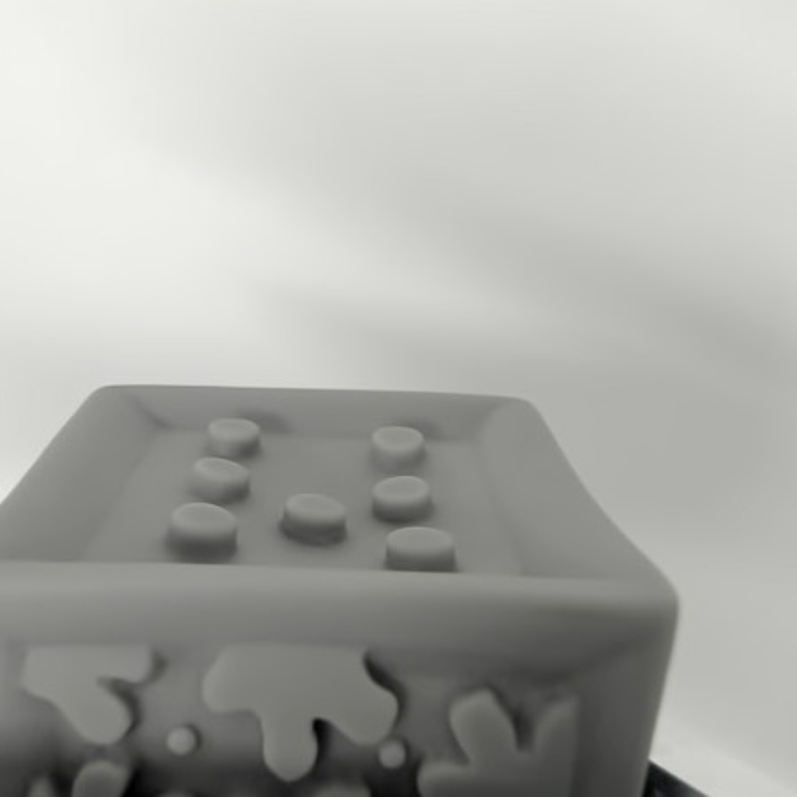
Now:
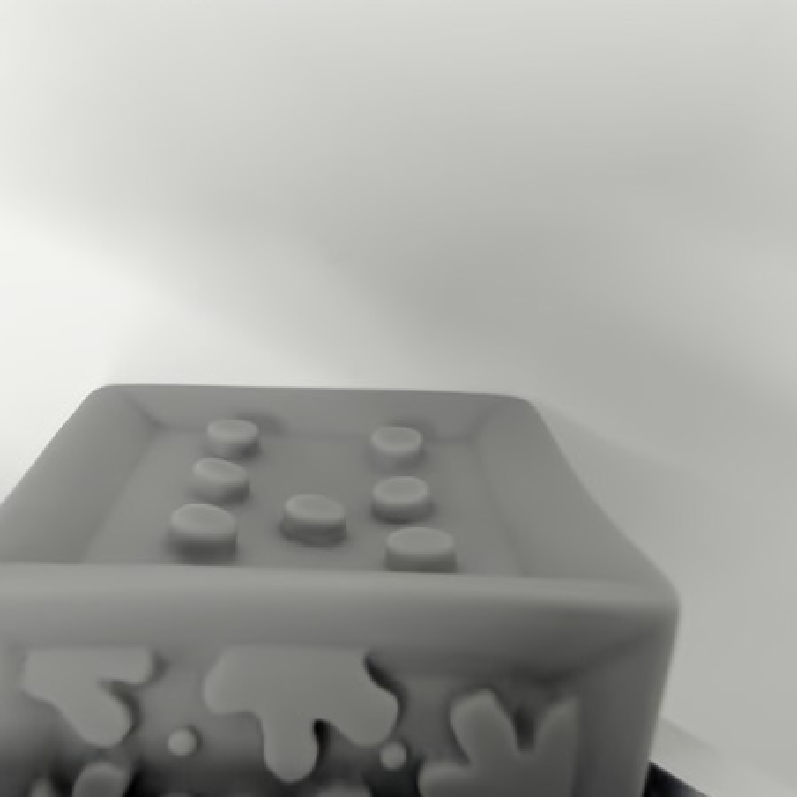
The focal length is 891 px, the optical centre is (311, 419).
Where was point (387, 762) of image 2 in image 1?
moved
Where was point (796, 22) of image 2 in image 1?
out of view
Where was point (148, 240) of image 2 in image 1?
[26, 103]
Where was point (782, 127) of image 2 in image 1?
[360, 20]
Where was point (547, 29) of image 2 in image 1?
out of view
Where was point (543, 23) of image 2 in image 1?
out of view
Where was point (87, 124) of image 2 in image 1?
out of view
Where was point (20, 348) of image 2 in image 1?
out of view
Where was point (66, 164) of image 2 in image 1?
out of view
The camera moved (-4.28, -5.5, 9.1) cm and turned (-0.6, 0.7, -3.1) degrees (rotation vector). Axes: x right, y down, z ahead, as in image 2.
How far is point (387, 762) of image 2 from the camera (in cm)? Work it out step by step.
Same point in image 1: it moved, so can't triangulate
Depth by eye ~ 7.3 cm
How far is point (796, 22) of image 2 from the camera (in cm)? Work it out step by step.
Same point in image 1: out of view, so can't triangulate
Depth by eye ~ 10.4 cm
